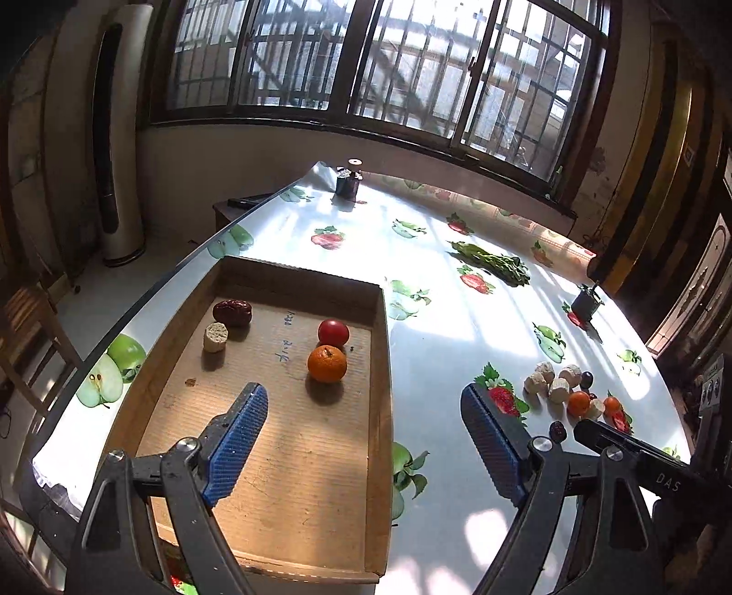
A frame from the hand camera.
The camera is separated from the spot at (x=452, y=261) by 51.6 centimetres.
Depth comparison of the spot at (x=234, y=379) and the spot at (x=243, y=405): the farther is the spot at (x=234, y=379).
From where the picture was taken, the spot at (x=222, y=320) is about 26.8 centimetres away.
